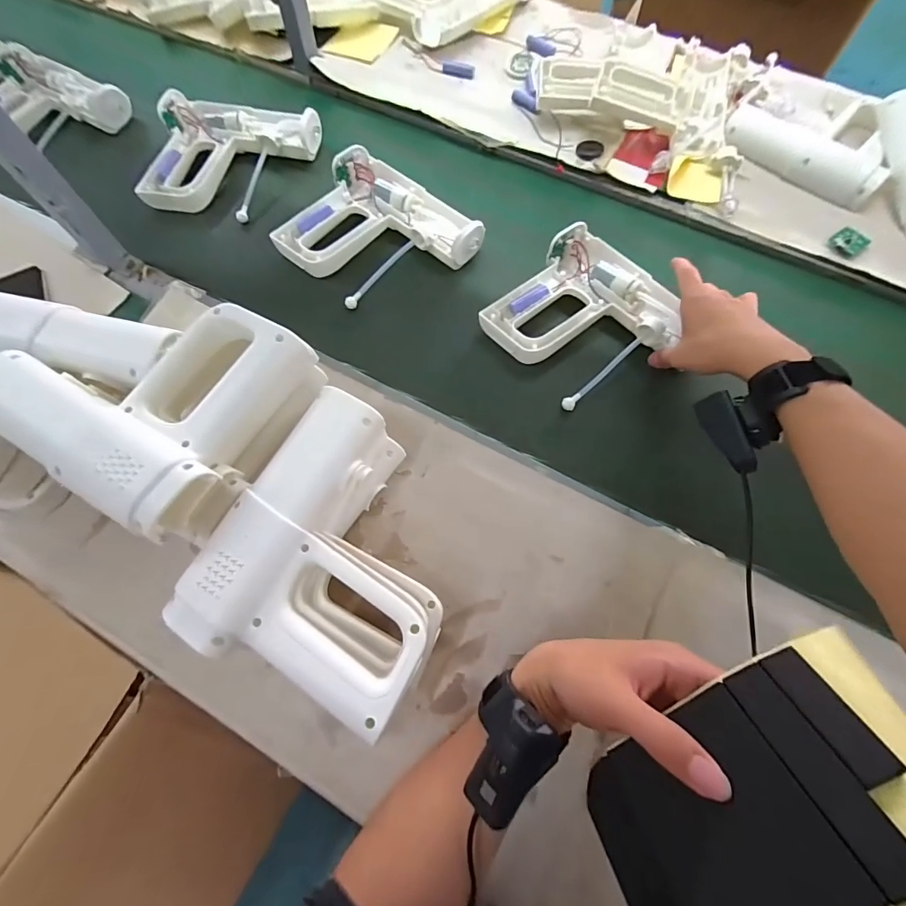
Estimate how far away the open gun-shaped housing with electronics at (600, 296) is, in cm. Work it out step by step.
Edge pixels: (672, 293), (560, 406)
True size ≈ 18.2 cm
Apparent size = √((672 − 560)² + (406 − 293)²) = 159 px
Focal length ≈ 440 px
Distance = focal length × true size / apparent size = 440 × 18.2 / 159 = 50.4 cm
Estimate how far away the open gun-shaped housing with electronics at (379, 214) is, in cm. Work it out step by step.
Edge pixels: (332, 160), (477, 252)
True size ≈ 21.6 cm
Apparent size = √((477 − 332)² + (252 − 160)²) = 172 px
Distance = focal length × true size / apparent size = 440 × 21.6 / 172 = 55.3 cm
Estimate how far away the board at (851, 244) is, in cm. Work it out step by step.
Edge pixels: (834, 233), (863, 252)
True size ≈ 4.3 cm
Apparent size = √((863 − 834)² + (252 − 233)²) = 35 px
Distance = focal length × true size / apparent size = 440 × 4.3 / 35 = 54.1 cm
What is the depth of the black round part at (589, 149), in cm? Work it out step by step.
Edge pixels: (575, 150), (604, 150)
True size ≈ 4.1 cm
Apparent size = 604 − 575 = 29 px
Distance = focal length × true size / apparent size = 440 × 4.1 / 29 = 62.2 cm
